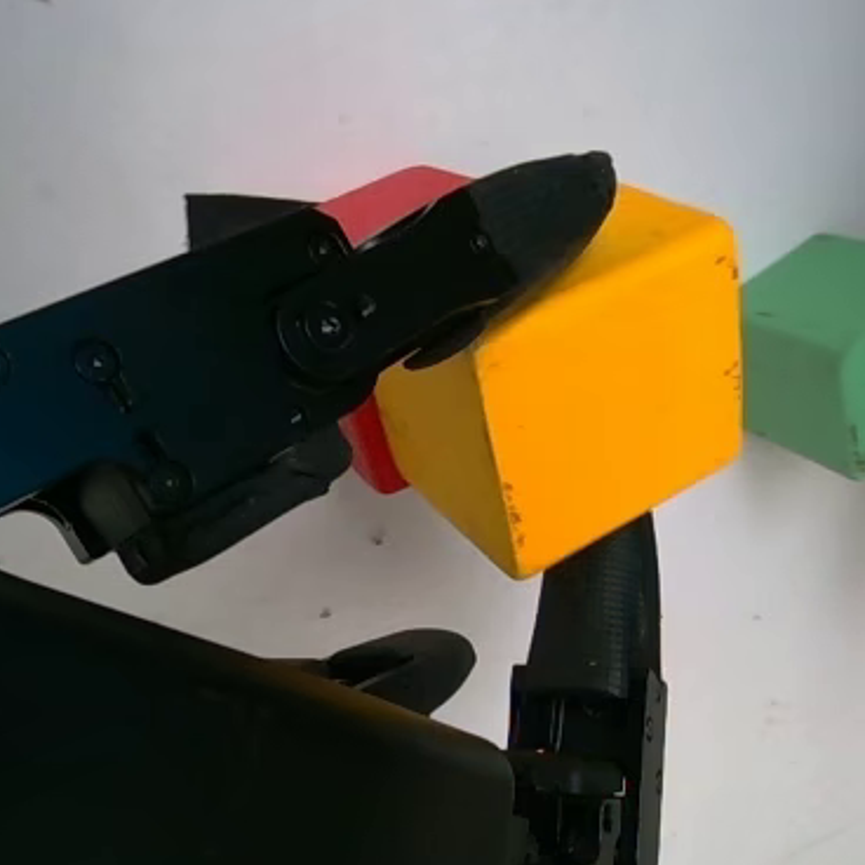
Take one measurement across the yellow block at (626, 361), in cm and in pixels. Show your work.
Actual size ≈ 6.3 cm
Edge pixels: (443, 511), (736, 272)
Size in pixels = √((736 − 443)² + (511 − 272)²) = 378 px
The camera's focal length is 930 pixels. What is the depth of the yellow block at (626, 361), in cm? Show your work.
Depth = focal length × actual size / size in pixels = 930 × 6.3 / 378 = 15.5 cm
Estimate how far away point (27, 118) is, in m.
0.175
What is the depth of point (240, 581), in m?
0.241
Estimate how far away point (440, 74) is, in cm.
20.9
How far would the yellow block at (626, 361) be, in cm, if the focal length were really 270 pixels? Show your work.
Depth = focal length × actual size / size in pixels = 270 × 6.3 / 378 = 4.5 cm
